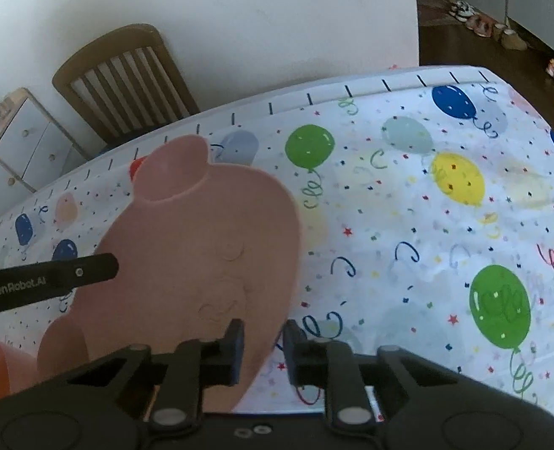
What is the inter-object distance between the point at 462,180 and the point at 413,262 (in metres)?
0.078

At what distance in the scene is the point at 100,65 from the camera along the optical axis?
2.529ft

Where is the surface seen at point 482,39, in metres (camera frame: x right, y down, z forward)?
(1.406, -1.306, 1.527)

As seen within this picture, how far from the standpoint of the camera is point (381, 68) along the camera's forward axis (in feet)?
3.191

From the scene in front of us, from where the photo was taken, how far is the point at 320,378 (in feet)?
0.284

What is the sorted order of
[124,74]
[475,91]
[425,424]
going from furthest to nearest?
[124,74]
[475,91]
[425,424]

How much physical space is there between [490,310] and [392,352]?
0.116 meters

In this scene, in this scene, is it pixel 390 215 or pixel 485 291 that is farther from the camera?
pixel 390 215

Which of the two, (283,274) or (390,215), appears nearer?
(283,274)

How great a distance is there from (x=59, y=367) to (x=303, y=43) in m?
1.005

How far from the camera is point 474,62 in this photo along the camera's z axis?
1.412 metres

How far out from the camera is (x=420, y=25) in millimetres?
1717

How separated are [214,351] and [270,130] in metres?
0.217

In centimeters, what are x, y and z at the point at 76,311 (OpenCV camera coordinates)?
(-15.0, 6.2, 19.4)

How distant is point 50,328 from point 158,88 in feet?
2.720

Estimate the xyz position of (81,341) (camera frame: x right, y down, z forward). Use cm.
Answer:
(-14.5, 8.4, 18.9)

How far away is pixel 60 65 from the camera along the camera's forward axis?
2.412ft

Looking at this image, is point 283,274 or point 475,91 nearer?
point 283,274

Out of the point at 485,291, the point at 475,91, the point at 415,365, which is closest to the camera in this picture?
the point at 415,365

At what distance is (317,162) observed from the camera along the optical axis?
0.784 ft

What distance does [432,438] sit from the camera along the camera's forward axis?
0.043m

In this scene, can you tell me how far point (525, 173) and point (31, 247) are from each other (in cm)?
50.7

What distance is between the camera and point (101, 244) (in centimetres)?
21.5
